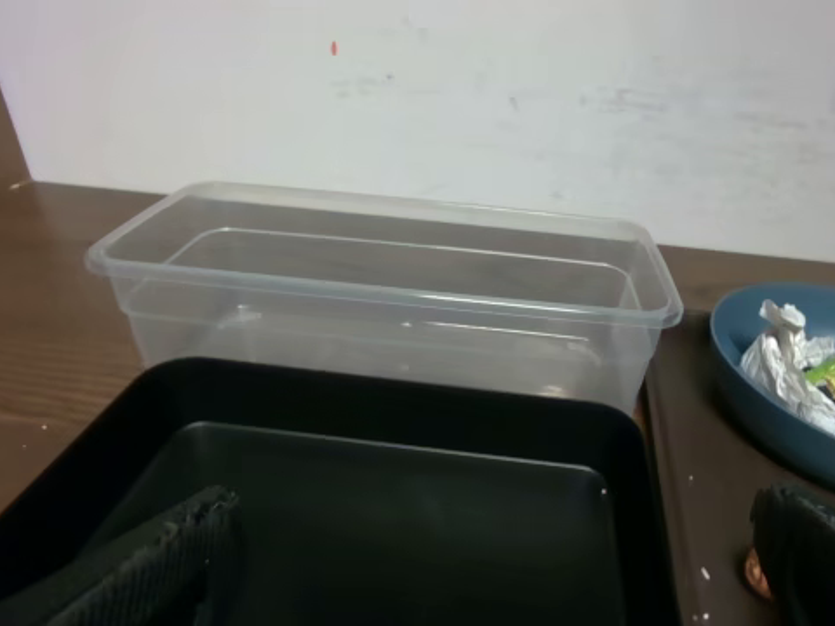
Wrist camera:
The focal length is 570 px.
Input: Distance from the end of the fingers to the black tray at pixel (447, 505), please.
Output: About 21.3 cm from the black tray at pixel (447, 505).
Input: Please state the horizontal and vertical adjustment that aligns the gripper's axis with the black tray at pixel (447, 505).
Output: Aligning the claw with the black tray at pixel (447, 505) in the end effector's frame takes 2.5 cm to the left and 14.8 cm down.
